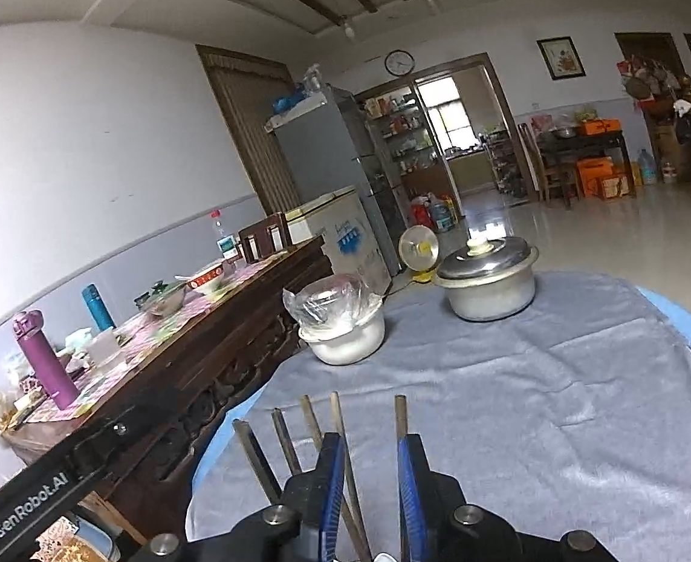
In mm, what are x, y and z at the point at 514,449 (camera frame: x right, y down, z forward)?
(193, 186, 360)

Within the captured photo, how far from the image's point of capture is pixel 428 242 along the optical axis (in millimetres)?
2872

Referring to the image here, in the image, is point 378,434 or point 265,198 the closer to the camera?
point 378,434

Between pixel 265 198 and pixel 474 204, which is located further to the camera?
pixel 474 204

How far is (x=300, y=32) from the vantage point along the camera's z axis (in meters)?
3.416

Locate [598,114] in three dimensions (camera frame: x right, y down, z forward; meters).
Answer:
(3.060, -2.274, 3.534)

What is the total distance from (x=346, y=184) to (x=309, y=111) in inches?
29.47

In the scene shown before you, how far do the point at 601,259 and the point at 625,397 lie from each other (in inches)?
85.45

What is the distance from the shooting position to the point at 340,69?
4480 millimetres

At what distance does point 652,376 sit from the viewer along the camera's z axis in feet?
1.140

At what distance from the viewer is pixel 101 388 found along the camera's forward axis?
0.569 metres

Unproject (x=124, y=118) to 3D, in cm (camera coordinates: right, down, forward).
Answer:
(-129.0, -101.0, 176.0)

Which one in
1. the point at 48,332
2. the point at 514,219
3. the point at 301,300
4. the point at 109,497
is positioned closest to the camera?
the point at 109,497

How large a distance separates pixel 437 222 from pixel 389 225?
4.143 ft

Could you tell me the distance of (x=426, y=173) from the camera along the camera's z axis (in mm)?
4667

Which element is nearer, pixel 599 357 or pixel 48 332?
pixel 599 357

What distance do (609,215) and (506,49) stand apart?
2521 mm

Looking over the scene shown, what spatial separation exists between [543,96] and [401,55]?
185.3cm

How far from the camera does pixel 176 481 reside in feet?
1.785

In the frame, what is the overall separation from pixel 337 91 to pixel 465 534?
3510 mm

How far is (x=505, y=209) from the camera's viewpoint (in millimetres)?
4319

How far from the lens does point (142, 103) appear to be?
1909 millimetres

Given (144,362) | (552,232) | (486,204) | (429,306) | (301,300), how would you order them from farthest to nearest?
1. (486,204)
2. (552,232)
3. (429,306)
4. (301,300)
5. (144,362)
